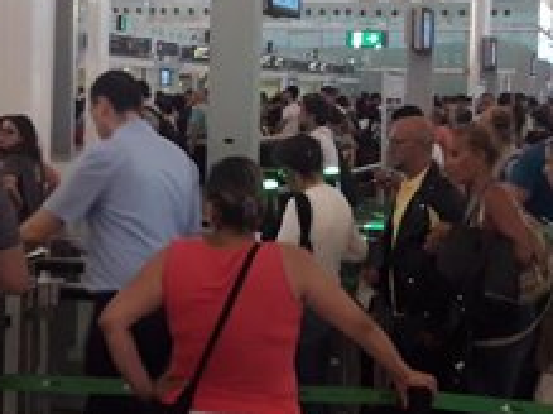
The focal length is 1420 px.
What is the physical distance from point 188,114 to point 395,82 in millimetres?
2695

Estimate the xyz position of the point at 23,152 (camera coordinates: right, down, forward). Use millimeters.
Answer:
(-1248, -268, 6974)

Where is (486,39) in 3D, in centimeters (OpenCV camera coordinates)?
(301, -242, 2046)

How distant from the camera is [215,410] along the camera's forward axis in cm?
344

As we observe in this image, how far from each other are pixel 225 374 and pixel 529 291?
2294 millimetres

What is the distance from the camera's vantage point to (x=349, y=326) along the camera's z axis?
11.6 ft

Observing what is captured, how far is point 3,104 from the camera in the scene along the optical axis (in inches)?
299

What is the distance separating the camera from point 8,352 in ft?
17.6

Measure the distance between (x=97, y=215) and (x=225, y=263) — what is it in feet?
5.38

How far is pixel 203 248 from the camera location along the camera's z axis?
350cm

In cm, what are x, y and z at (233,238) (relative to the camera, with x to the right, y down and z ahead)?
(-11, 8, 350)

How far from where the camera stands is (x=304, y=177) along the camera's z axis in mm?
5873

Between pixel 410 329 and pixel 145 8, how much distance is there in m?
31.9

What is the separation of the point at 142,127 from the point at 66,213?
0.41 m

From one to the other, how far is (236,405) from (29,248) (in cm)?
205

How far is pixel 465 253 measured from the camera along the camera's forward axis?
17.6ft

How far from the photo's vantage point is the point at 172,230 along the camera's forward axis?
5071 millimetres

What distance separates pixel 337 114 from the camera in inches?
471
